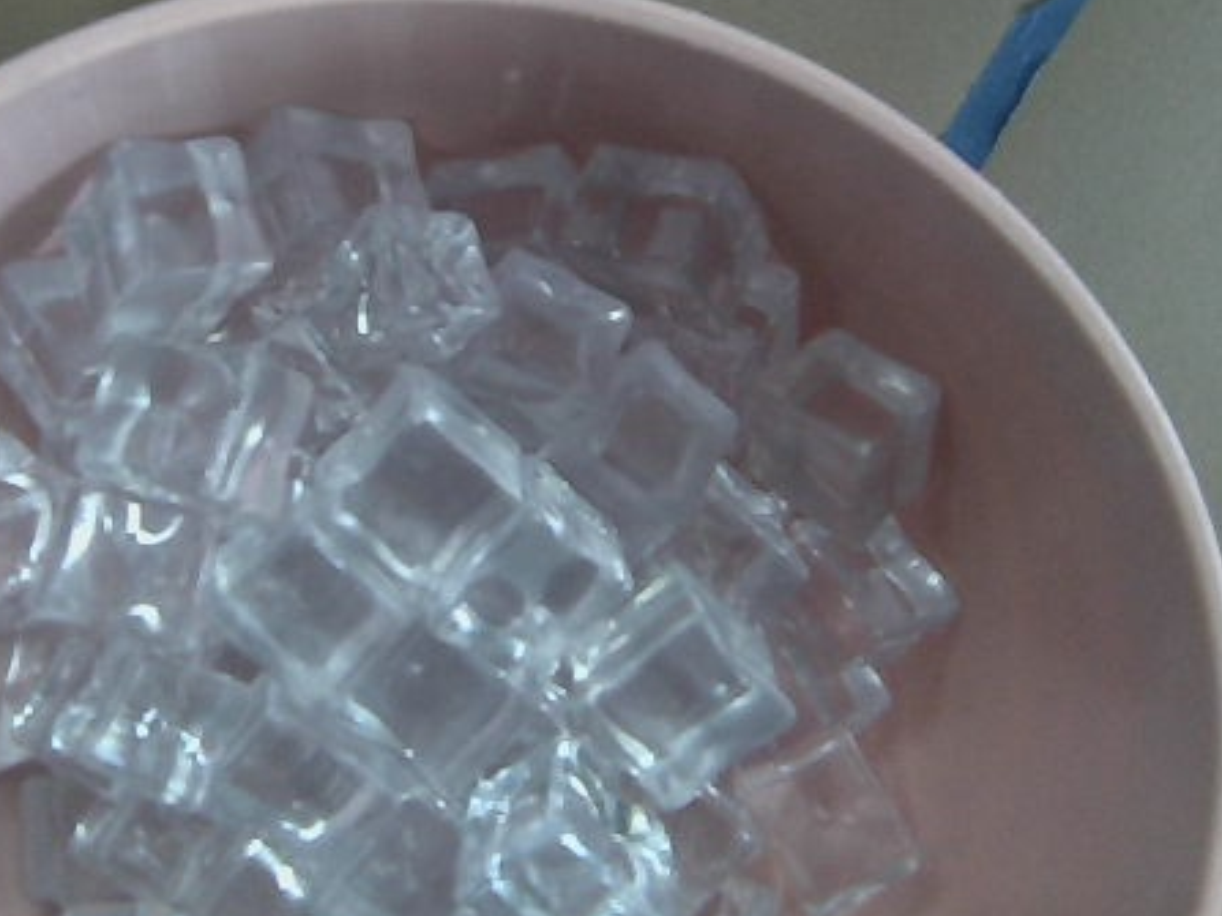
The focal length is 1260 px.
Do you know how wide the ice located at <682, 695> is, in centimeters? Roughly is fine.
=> 3 cm
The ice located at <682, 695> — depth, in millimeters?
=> 189 mm
